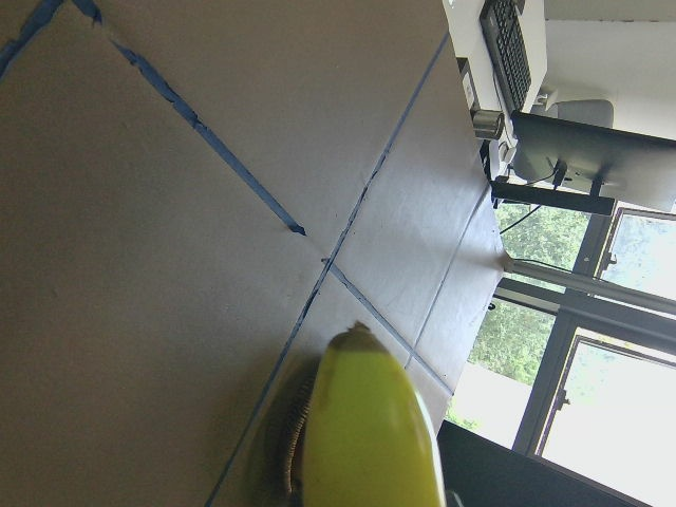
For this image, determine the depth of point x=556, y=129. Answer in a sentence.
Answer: Seen from the camera, point x=556, y=129 lies at a depth of 954 mm.
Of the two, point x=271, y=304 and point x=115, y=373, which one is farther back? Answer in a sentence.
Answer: Between point x=271, y=304 and point x=115, y=373, the one lying at greater depth is point x=271, y=304.
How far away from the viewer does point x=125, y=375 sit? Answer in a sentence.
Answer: By my estimate, point x=125, y=375 is 400 mm from the camera.
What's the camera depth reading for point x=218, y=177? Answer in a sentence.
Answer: Point x=218, y=177 sits 429 mm from the camera.
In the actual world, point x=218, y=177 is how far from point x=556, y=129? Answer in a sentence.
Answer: The estimated distance from point x=556, y=129 to point x=218, y=177 is 765 mm.
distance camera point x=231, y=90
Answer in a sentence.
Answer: The range from the camera to point x=231, y=90 is 416 mm.
